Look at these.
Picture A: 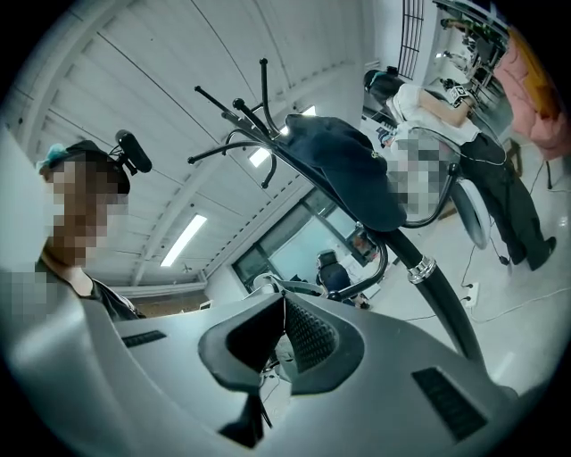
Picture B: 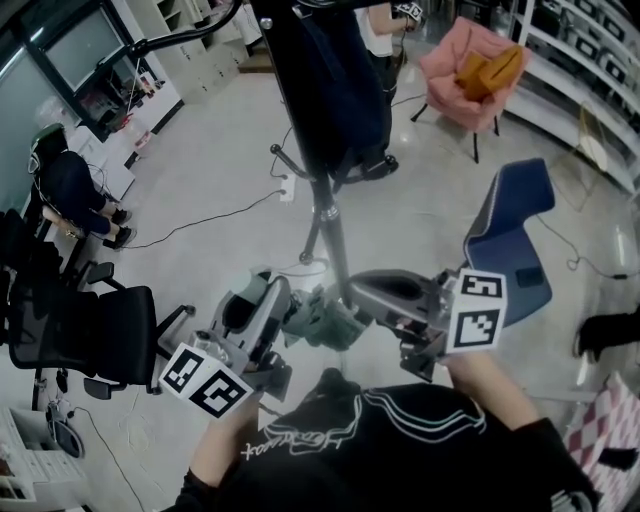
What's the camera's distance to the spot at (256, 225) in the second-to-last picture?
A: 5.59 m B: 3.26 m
B
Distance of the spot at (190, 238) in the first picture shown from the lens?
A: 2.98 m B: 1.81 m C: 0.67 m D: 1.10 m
B
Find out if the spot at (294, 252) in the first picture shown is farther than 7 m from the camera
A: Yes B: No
B
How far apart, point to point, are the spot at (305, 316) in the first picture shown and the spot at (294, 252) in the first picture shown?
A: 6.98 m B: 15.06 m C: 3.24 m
C
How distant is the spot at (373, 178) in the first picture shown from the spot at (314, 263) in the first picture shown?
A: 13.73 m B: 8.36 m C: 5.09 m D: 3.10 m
D
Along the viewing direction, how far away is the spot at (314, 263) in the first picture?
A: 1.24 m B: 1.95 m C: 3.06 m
C
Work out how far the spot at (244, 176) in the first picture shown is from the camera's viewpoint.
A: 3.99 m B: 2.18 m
B
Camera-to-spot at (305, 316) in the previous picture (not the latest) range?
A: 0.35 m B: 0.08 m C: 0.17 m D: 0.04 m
B
